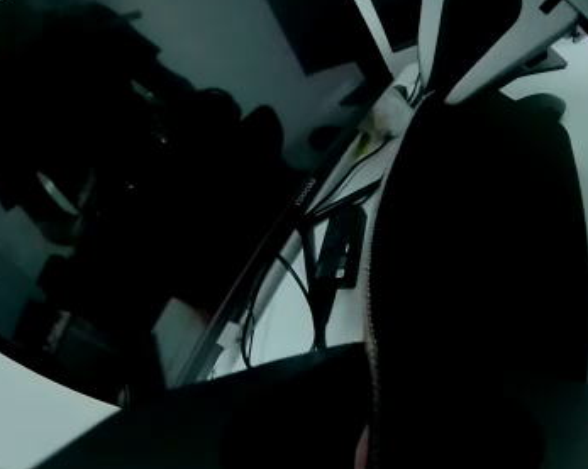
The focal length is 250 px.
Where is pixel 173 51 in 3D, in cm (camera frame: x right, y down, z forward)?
(-12.6, -17.0, 21.6)

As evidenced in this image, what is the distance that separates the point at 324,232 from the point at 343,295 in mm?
122

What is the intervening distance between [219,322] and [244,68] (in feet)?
0.926

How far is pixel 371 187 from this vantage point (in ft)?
1.354

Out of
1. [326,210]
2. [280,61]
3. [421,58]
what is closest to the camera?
[421,58]

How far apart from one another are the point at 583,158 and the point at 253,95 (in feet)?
1.440

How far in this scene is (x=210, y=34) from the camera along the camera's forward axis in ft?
0.759

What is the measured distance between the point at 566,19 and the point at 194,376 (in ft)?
1.371

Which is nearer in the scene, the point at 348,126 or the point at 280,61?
the point at 280,61

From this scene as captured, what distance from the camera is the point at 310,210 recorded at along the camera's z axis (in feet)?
1.521

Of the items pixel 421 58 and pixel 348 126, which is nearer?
pixel 421 58

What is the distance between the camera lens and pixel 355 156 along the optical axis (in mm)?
518

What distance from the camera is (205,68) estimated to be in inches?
9.39

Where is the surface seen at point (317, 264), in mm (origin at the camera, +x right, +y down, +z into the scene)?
(33, 44, 367)

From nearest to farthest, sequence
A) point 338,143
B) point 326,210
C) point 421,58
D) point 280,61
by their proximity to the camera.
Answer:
1. point 421,58
2. point 280,61
3. point 338,143
4. point 326,210

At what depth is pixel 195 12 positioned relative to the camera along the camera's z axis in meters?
0.215

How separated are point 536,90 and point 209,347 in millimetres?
673

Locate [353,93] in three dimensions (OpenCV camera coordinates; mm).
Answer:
(85, -227, 369)

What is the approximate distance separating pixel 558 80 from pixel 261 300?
70.9 centimetres

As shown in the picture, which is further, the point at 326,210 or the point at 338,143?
the point at 326,210

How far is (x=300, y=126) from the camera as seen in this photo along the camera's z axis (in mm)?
322

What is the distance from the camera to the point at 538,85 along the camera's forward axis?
29.9cm

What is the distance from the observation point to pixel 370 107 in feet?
1.298
